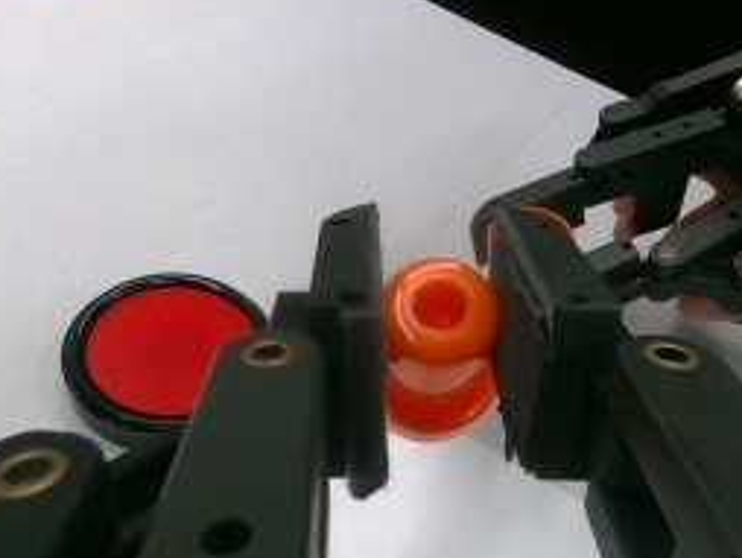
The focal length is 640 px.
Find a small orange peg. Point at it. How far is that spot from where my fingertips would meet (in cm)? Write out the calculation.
Where the fingertips would meet: at (419, 294), depth ≈ 10.8 cm
Small orange peg: at (439, 302), depth ≈ 10.5 cm
Ahead = object depth - fingertip depth = 10.5 - 10.8 = -0.3 cm
Right of the fingertips ≈ 0.3 cm
Down from the fingertips ≈ 0.1 cm
Total distance = sqrt(ahead^2 + right^2 + down^2) = sqrt((-0.3)^2 + 0.3^2 + 0.1^2) = 0.4 cm
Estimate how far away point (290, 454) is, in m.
0.061
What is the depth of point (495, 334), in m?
0.103
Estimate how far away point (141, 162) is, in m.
0.289
